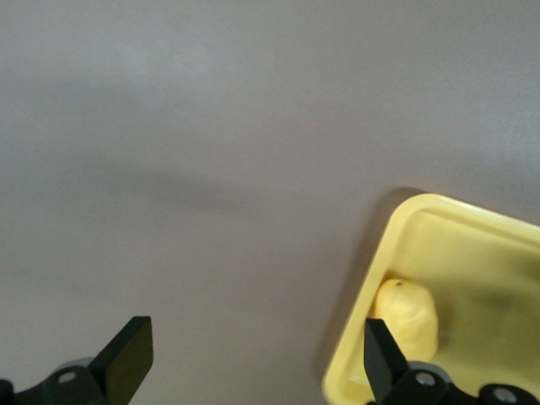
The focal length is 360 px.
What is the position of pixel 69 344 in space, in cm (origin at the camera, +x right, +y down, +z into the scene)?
(-26.5, 18.7, 47.9)

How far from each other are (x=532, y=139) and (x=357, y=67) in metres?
0.170

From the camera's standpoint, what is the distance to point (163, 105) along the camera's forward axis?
37.7cm

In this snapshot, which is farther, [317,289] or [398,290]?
[317,289]

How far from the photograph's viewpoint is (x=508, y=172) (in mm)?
327

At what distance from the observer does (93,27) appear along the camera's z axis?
37.2cm

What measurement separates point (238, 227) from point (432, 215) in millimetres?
199

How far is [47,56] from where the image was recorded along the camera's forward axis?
0.389m

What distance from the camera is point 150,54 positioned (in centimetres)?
36.7

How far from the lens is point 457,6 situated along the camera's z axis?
0.305 meters

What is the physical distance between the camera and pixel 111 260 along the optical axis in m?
0.435

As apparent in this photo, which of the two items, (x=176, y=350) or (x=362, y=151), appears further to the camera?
(x=176, y=350)

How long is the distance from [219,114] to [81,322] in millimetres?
325

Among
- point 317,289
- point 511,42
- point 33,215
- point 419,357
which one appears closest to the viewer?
point 511,42

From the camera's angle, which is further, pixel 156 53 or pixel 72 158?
pixel 72 158

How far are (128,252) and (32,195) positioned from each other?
0.439 feet

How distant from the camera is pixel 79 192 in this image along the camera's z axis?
42.1 centimetres

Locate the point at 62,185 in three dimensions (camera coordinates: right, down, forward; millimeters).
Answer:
(-240, -19, 423)

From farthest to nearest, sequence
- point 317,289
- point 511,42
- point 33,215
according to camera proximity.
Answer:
point 33,215, point 317,289, point 511,42

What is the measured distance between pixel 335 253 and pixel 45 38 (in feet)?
1.247

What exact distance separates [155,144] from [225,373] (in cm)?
28.6

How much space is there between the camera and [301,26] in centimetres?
33.3

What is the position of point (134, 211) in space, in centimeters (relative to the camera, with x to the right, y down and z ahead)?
(-15.4, 1.1, 41.4)
